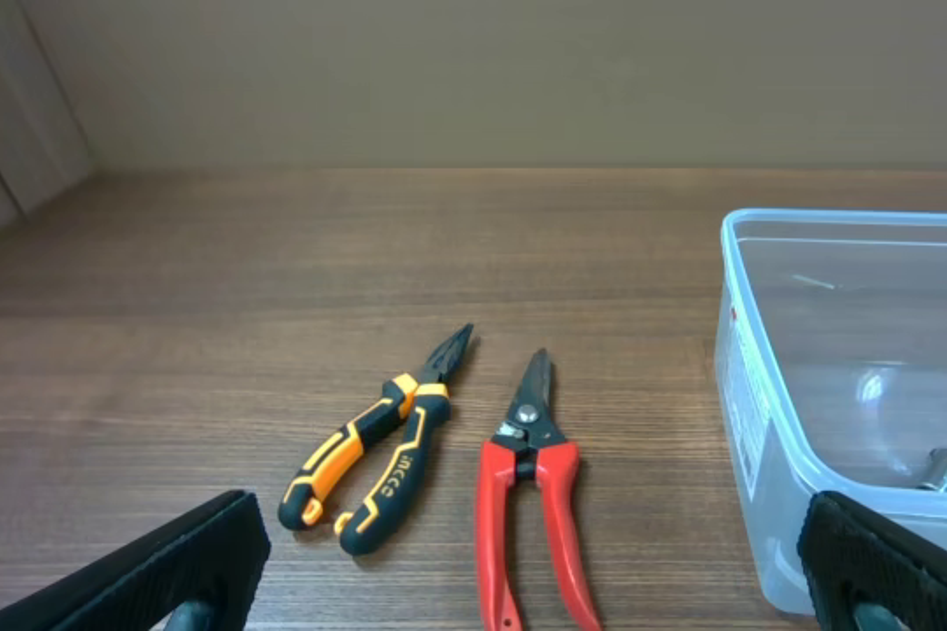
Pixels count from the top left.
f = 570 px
The approach depth from the fingertips to the container at (909, 332) is about 224 millimeters.
For the fingers to line up with the container at (909, 332), the hand should shift 217 millimeters to the right.
